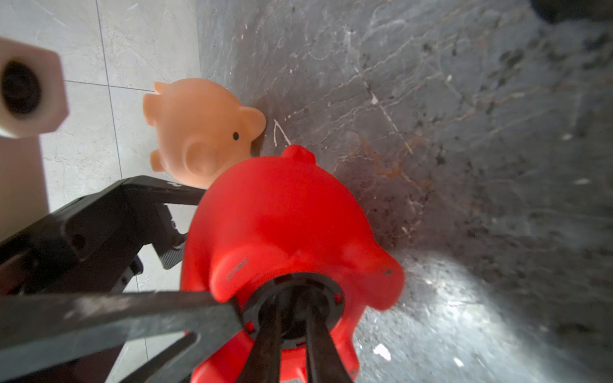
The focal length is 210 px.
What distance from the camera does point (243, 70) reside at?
26.7 cm

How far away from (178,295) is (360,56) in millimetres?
141

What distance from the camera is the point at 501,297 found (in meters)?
0.083

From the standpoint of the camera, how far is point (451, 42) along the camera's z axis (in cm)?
8.8

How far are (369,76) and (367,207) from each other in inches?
2.76

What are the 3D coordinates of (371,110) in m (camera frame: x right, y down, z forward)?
(0.043, -0.043, 0.122)

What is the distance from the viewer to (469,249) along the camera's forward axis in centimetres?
9.0

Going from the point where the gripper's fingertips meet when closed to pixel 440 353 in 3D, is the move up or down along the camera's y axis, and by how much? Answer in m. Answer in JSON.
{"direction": "down", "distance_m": 0.022}

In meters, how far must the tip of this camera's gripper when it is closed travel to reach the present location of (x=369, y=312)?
0.068

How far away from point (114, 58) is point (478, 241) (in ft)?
2.103

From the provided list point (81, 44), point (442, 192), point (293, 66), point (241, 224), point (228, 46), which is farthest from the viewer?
point (81, 44)

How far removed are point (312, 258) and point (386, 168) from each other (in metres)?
0.070

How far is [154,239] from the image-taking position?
15.3 centimetres

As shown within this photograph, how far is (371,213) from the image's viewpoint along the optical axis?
12.9 centimetres

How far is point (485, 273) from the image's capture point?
8.6 centimetres

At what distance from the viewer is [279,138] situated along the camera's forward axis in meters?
0.210

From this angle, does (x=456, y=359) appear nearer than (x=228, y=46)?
Yes

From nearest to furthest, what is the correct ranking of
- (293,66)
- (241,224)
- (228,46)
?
(241,224) → (293,66) → (228,46)

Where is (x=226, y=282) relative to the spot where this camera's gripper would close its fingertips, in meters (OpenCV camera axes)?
(-0.022, -0.025, -0.029)

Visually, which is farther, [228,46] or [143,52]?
[143,52]

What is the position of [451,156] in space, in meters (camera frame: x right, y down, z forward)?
(0.067, -0.014, 0.092)

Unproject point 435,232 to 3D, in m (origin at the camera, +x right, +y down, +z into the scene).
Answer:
(0.066, 0.018, 0.100)

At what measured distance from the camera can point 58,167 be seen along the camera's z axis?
0.434m

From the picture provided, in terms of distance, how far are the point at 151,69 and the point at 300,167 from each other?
1.827 feet

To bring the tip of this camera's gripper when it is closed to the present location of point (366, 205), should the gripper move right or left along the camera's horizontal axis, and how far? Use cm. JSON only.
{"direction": "right", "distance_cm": 4.3}

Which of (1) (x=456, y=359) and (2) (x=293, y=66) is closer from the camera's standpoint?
(1) (x=456, y=359)

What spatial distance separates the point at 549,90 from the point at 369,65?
7.4cm
